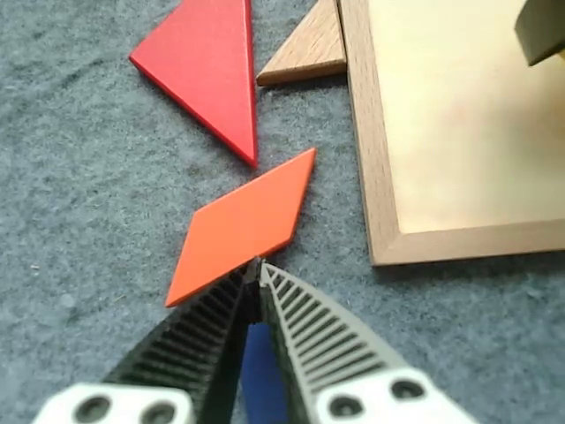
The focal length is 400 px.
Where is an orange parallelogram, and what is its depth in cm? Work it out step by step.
Position in the image: (242, 226)
Endpoints: (223, 196), (256, 256)
Size in pixels = sqrt((256 - 223)^2 + (256 - 196)^2) = 68 px
Real size ≈ 2.5 cm
Distance = focal length * real size / size in pixels = 400 * 2.5 / 68 = 14.7 cm
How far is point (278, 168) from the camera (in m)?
0.14
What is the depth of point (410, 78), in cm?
15.0
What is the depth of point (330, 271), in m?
0.14
